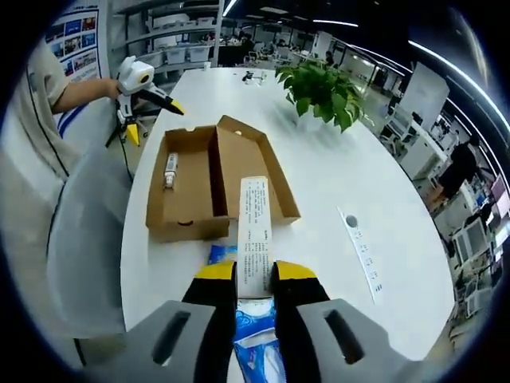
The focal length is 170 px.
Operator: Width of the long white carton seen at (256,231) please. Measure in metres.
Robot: Close to 0.027 metres.
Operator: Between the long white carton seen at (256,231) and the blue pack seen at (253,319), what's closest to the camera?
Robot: The long white carton is the nearer one.
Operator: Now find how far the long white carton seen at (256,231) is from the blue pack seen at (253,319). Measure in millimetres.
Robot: Somewhere around 207 millimetres.
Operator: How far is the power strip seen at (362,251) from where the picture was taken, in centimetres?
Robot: Depth: 35.4 centimetres.
